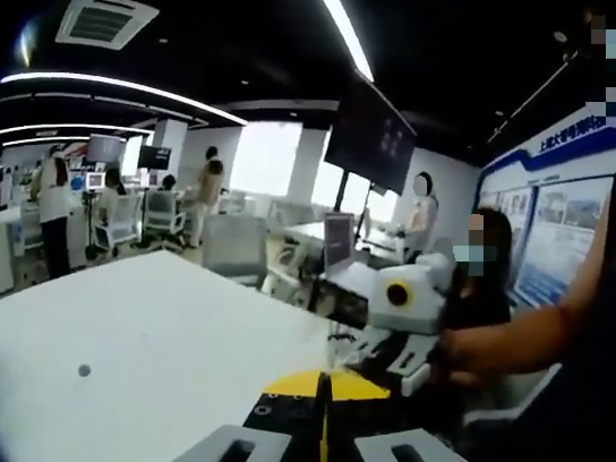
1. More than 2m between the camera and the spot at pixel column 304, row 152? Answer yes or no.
yes
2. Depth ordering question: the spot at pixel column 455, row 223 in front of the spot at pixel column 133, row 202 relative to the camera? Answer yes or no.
no
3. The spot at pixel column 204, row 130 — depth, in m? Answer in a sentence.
The range from the camera to the spot at pixel column 204, row 130 is 5.39m.
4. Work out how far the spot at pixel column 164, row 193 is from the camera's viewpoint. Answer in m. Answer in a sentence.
From where the picture was taken, the spot at pixel column 164, row 193 is about 2.56m away.
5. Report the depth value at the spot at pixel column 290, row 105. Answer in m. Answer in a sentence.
The distance between the lens and the spot at pixel column 290, row 105 is 3.80m.
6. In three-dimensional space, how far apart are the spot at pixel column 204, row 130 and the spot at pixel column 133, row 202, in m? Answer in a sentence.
The estimated distance from the spot at pixel column 133, row 202 to the spot at pixel column 204, row 130 is 4.14m.
